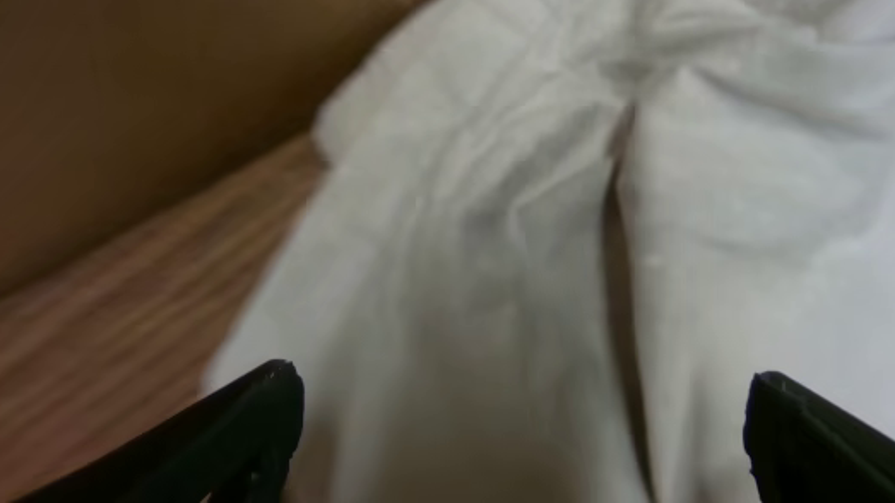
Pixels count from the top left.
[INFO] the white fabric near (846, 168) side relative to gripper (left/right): Right.
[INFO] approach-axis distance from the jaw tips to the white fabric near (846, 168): 0.090 m.
